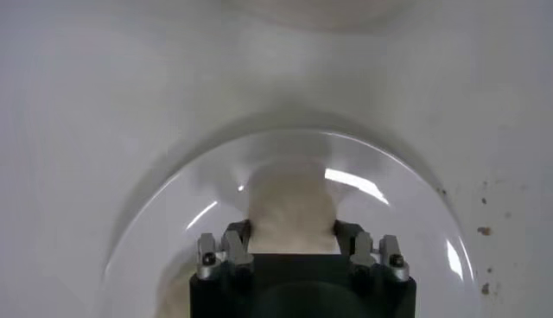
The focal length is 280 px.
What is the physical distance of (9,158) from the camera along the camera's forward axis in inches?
9.09

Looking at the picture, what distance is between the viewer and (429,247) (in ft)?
0.842

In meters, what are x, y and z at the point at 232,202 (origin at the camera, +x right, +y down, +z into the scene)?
(-0.039, 0.035, 0.235)

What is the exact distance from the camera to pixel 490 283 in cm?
27.5

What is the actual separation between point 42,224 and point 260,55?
23.2 cm

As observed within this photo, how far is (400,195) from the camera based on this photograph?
248 mm

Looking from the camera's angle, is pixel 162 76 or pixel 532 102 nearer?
pixel 162 76

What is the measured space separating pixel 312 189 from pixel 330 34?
144mm

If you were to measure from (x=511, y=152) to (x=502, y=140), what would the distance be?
0.050ft

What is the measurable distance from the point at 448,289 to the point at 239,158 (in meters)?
0.227

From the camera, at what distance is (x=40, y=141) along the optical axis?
234 millimetres

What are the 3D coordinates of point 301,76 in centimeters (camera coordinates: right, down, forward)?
(2.0, -7.6, 25.8)

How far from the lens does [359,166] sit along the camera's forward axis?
24.0 centimetres

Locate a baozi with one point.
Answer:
(289, 212)

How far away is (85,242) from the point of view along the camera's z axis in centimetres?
23.4

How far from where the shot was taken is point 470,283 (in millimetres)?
260

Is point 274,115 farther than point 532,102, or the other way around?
point 532,102
